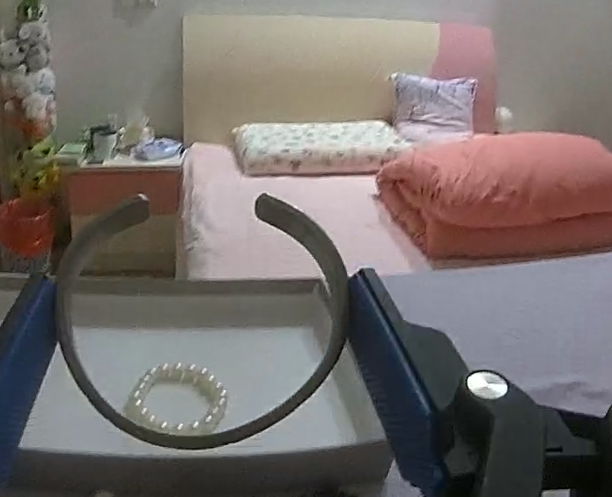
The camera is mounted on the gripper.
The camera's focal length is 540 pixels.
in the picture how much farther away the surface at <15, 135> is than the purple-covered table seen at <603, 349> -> 1.54 m
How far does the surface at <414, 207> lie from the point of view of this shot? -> 1.49 m
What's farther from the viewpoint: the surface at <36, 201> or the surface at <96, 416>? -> The surface at <36, 201>
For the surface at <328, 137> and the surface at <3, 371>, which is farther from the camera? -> The surface at <328, 137>
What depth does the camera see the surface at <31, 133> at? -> 1.92 m
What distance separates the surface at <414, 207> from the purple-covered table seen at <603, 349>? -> 1.11 m
